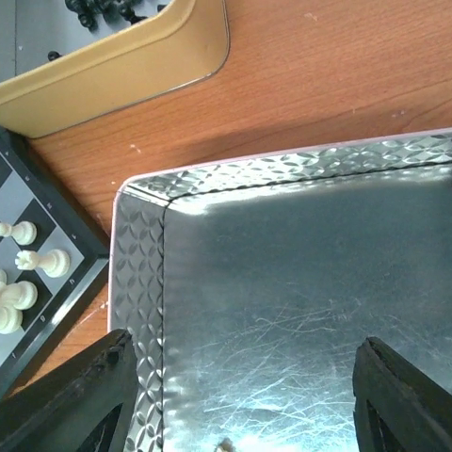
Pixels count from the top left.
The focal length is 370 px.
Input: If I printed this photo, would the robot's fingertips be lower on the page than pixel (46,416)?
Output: No.
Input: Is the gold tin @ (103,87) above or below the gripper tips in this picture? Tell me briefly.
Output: The gold tin @ (103,87) appears above the gripper tips in the picture.
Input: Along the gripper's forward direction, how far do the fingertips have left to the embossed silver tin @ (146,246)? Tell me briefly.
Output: Approx. 10.5 centimeters.
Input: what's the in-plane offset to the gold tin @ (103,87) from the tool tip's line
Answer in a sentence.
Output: Move 9.2 centimeters to the left and 4.3 centimeters up to align with the gold tin @ (103,87).
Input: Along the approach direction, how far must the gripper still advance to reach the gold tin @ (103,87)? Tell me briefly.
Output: 17.1 centimeters from the fingertips.
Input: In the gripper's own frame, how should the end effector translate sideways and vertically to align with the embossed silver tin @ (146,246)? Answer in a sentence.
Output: To center the embossed silver tin @ (146,246) on the tool axis, the gripper moves 5.7 centimeters to the left and 3.3 centimeters down.
